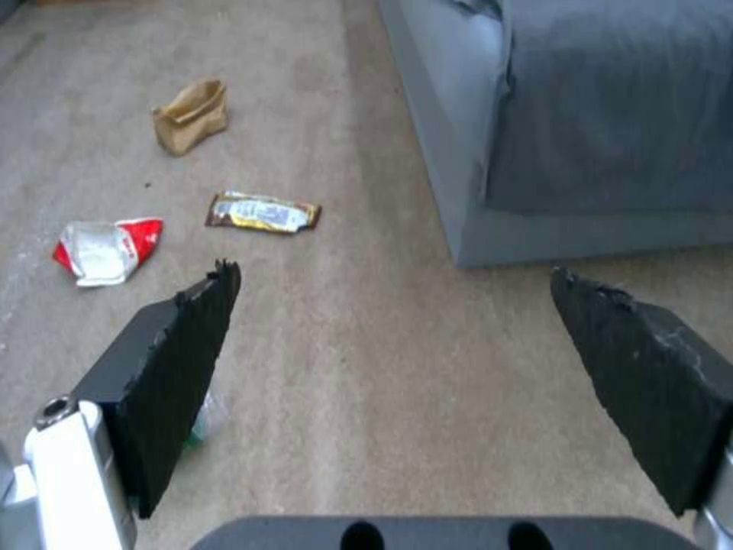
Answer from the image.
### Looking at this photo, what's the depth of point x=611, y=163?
Maybe 44.0 centimeters.

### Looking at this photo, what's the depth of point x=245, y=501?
Maybe 43.0 centimeters.

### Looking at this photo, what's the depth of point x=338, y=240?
Maybe 66.2 centimeters.

